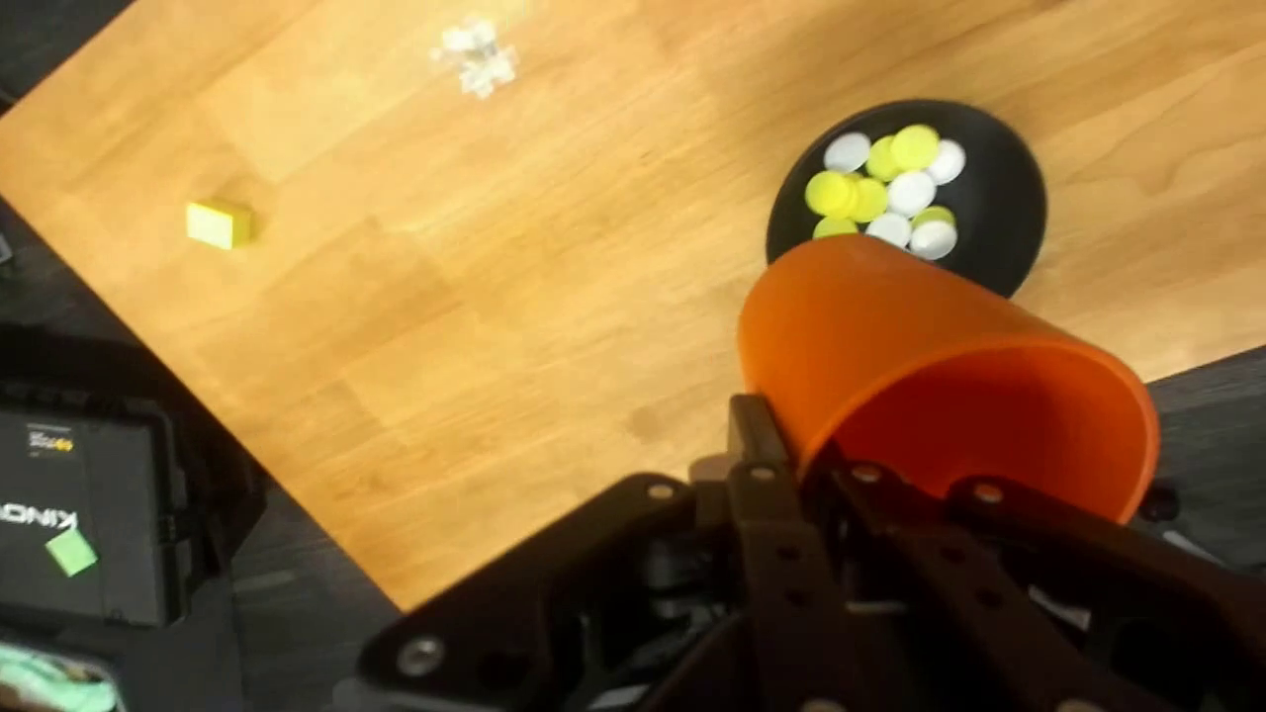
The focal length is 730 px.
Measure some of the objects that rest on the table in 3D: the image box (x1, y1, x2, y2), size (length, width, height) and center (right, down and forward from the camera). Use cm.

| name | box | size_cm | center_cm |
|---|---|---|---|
| black bowl | [767, 100, 1047, 297] | [16.4, 11.0, 6.1] | [17.9, -11.3, 47.8] |
| yellow block | [186, 200, 252, 250] | [3.7, 3.4, 3.0] | [-32.1, -10.8, 57.4] |

